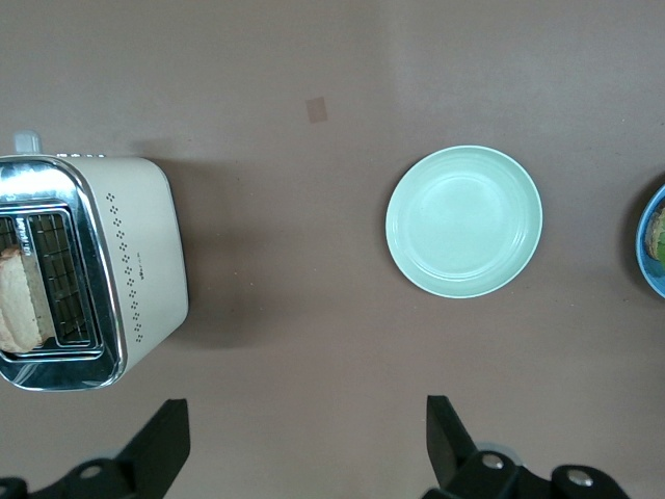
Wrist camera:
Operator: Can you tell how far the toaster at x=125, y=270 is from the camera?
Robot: ~16.8 in
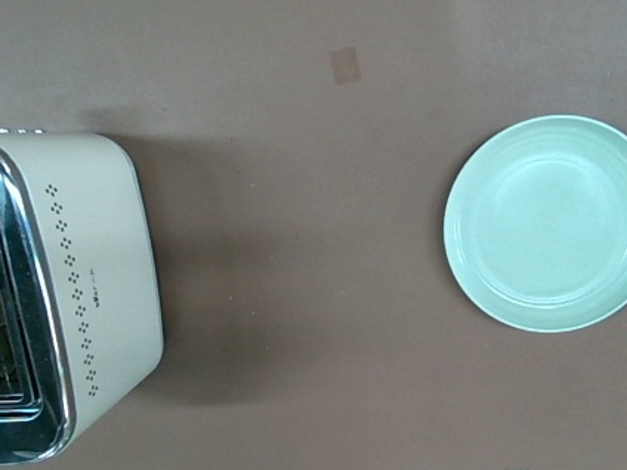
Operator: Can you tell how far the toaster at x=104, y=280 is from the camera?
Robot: ~19.2 in
